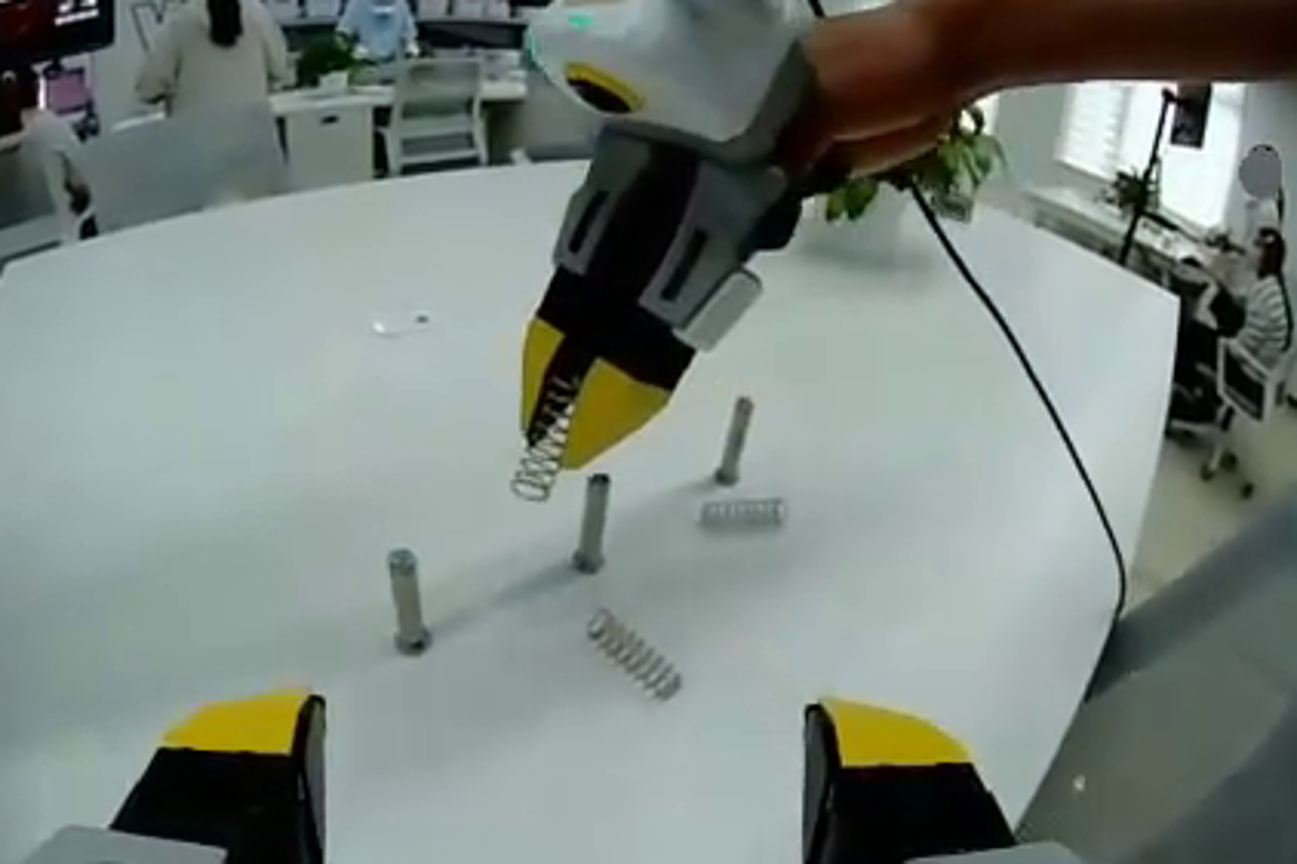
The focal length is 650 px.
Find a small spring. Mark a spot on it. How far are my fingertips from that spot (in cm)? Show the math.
Where the fingertips would meet: pixel (595, 714), depth ≈ 11.6 cm
Small spring: pixel (536, 475), depth ≈ 25.3 cm
Ahead = object depth - fingertip depth = 25.3 - 11.6 = 13.7 cm
Right of the fingertips ≈ -2.0 cm
Down from the fingertips ≈ -3.3 cm
Distance = sqrt(ahead^2 + right^2 + down^2) = sqrt(13.7^2 + (-2.0)^2 + (-3.3)^2) = 14.2 cm
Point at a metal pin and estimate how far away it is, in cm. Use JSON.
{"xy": [739, 419], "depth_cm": 39.1}
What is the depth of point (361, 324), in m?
0.57
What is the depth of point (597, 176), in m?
0.24
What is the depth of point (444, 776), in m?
0.23
